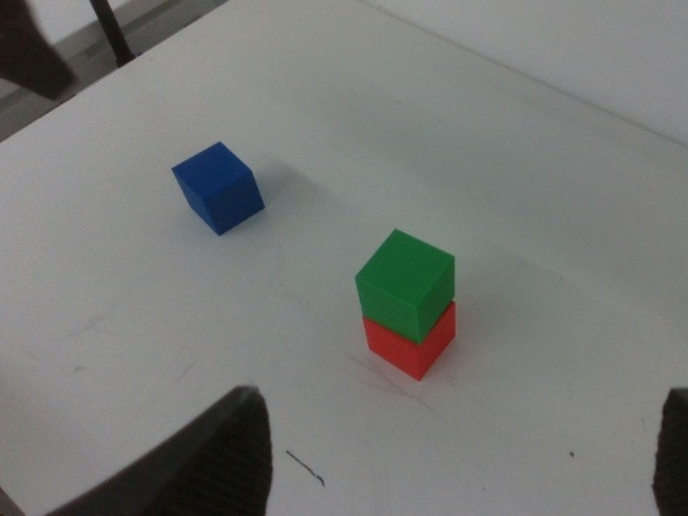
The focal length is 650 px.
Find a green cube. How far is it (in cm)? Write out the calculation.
Location: (404, 280)
Endpoints: (384, 326), (426, 243)
Apparent span = √((426 − 384)² + (326 − 243)²) = 93 px
Real span ≈ 6.8 cm
Distance = focal length × real span ÷ apparent span = 650 × 6.8 ÷ 93 = 47.5 cm
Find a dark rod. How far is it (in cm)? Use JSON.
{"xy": [121, 36], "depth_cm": 76.4}
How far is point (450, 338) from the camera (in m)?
0.52
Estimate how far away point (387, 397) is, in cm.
49.5
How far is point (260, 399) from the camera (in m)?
0.11
